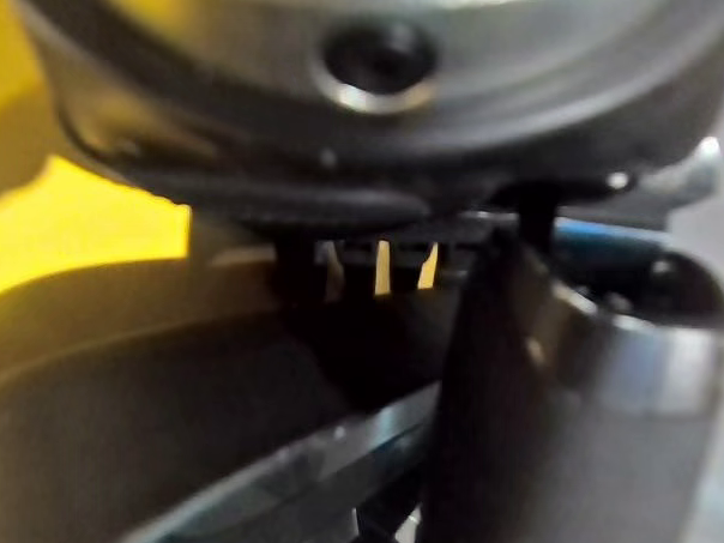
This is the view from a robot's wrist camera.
Input: Tell me the distance from the viewpoint to the surface at <178, 318>. A rough figure will do.
Output: around 3 inches
Input: If I'm looking through this camera, how far away is the surface at <152, 442>? A rough figure will do.
Output: around 2 inches
Input: what depth is the surface at <393, 231> at
A rough figure will do.
Output: around 3 inches
Input: How far does the camera sit from the surface at <77, 275>? A rough figure will do.
Output: around 3 inches
Input: Is the surface at <686, 361> more distant from the camera than 3 inches? Write 1 for yes and 0 for no.
Output: 0
